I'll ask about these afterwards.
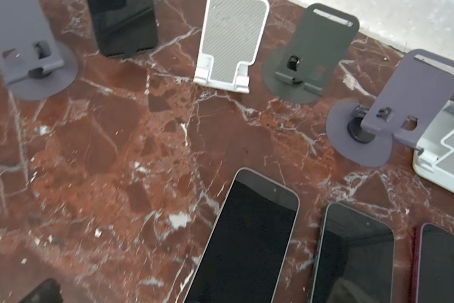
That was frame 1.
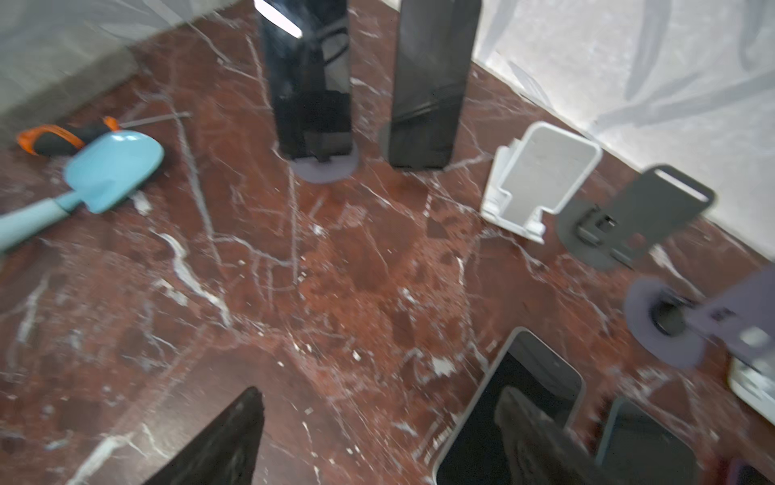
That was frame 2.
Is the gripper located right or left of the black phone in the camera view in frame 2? left
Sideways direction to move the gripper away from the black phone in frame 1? left
